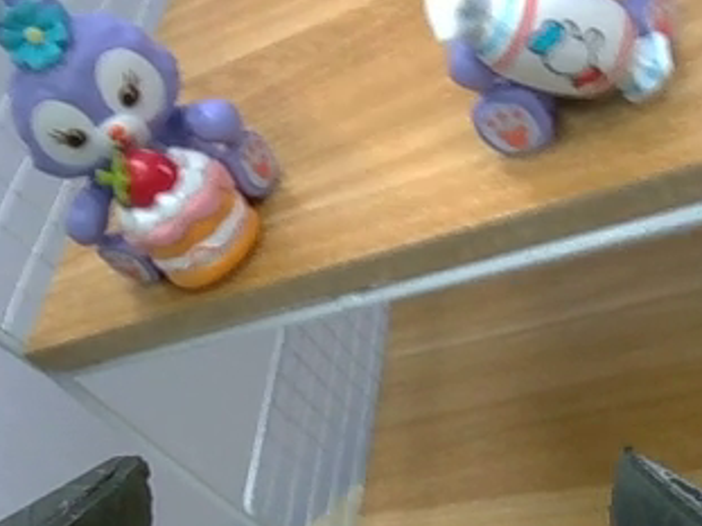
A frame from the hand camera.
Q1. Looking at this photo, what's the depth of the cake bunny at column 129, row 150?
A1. 19.1 cm

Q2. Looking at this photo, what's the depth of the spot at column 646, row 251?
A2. 35.6 cm

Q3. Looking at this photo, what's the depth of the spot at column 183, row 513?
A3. 66.4 cm

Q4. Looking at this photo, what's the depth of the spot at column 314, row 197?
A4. 20.2 cm

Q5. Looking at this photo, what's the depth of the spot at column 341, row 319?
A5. 38.1 cm

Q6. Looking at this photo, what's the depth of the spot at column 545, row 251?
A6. 17.1 cm

